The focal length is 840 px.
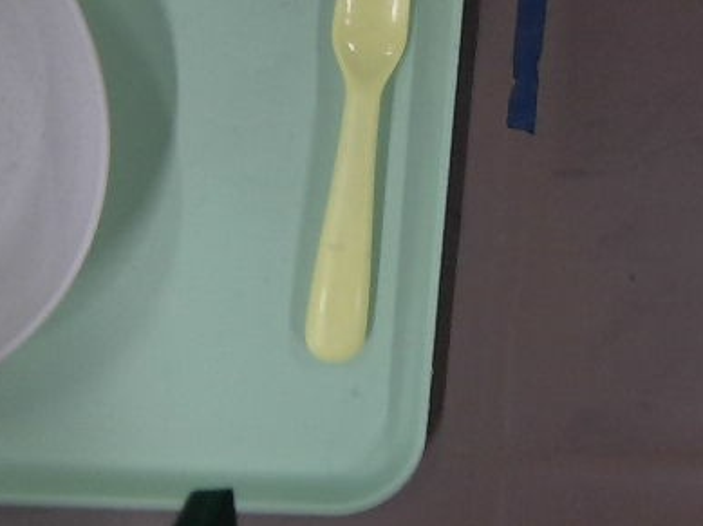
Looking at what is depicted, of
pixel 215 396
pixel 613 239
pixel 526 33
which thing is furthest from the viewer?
pixel 215 396

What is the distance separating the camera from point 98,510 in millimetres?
345

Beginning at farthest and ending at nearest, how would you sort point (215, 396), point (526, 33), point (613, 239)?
point (215, 396) → point (613, 239) → point (526, 33)

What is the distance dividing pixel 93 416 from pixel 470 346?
0.476 feet

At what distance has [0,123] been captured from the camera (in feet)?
0.970

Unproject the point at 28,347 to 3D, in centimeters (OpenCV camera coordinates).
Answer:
(-11.8, 3.1, 32.2)

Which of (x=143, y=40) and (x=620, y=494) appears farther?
(x=620, y=494)

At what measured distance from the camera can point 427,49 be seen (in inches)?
11.23

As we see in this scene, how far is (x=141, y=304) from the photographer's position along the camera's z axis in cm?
31.7

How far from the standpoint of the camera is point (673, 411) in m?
0.327

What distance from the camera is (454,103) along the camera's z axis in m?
0.286

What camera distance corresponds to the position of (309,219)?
0.306 metres

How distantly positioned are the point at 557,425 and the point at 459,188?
0.104 metres

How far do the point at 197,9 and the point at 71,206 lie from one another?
0.082 meters

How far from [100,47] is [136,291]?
0.288 ft

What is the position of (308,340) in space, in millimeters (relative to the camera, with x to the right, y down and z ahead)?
(-16, 29, 318)

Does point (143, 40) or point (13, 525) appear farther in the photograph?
point (13, 525)

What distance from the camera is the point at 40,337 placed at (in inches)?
12.64

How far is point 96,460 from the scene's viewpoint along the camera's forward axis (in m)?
0.337

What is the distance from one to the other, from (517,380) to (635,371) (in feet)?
0.151

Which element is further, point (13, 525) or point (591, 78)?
point (13, 525)

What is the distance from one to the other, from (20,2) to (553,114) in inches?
7.23

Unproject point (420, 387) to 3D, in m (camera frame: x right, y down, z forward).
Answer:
(0.026, 0.047, 0.321)
